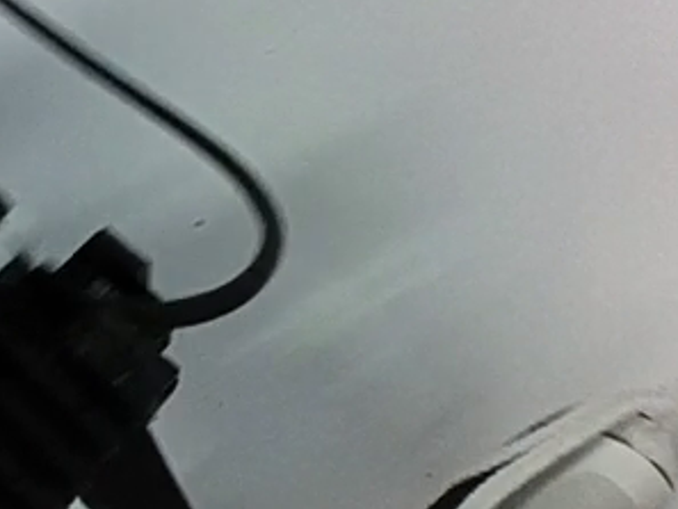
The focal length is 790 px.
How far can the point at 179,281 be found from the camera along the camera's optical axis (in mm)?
336

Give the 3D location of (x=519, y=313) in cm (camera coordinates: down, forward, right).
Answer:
(2.3, 30.3, 7.1)

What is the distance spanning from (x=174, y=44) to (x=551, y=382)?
292mm

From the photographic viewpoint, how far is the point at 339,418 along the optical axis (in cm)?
28.6

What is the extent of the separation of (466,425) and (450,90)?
0.178m

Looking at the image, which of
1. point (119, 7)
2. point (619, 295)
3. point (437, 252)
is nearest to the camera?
point (619, 295)

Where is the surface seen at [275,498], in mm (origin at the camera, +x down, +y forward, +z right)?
(87, 270, -21)

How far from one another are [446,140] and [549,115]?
0.173 feet

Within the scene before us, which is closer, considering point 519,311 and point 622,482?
point 622,482

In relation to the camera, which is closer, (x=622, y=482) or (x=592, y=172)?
(x=622, y=482)

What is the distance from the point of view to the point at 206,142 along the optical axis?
0.386 metres

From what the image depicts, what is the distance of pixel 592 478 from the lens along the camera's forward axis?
0.728ft

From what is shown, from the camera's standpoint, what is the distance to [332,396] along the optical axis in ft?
0.960

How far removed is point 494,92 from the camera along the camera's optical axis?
0.379m

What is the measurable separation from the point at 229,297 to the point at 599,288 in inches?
5.99

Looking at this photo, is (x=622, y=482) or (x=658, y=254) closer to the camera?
(x=622, y=482)

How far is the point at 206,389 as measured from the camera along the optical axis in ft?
0.986

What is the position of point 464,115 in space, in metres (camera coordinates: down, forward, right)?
(-0.066, 0.373, 0.061)

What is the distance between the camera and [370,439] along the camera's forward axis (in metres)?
0.280

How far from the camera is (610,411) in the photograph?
186 millimetres

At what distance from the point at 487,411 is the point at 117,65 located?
0.298 meters

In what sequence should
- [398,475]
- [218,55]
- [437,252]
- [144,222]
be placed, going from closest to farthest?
1. [398,475]
2. [437,252]
3. [144,222]
4. [218,55]

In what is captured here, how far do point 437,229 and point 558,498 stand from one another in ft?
0.464
